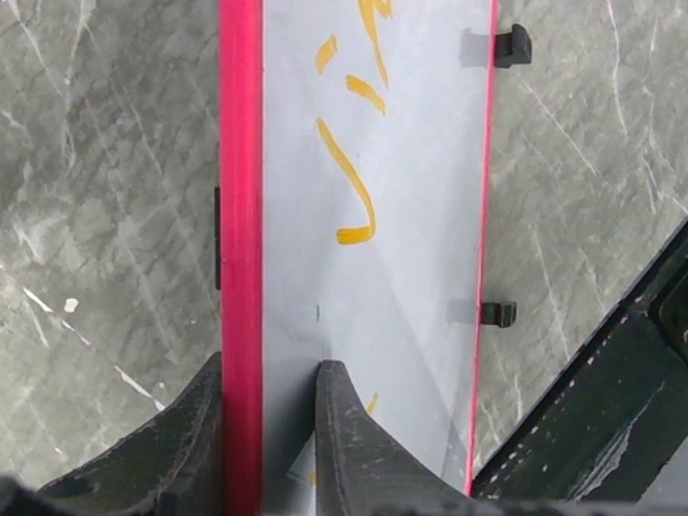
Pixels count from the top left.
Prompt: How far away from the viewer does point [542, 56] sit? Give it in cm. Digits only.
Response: 40.3

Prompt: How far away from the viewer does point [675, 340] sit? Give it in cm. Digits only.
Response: 45.5

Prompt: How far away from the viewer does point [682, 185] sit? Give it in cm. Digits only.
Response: 46.0

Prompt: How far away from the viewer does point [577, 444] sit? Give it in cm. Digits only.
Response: 43.6

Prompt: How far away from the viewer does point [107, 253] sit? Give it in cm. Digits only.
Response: 30.5

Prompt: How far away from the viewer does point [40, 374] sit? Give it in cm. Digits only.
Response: 29.5

